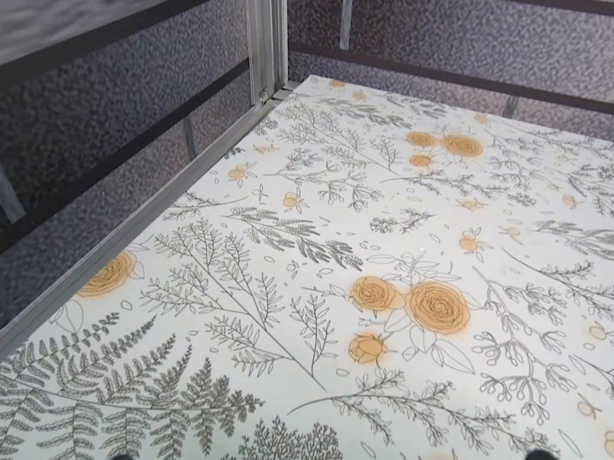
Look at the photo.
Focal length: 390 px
* **excess range of the point at x=415, y=59 relative to the point at x=93, y=201:** 5.0 inches
* **deeper of the point at x=1, y=110 and the point at x=556, y=188:** the point at x=556, y=188
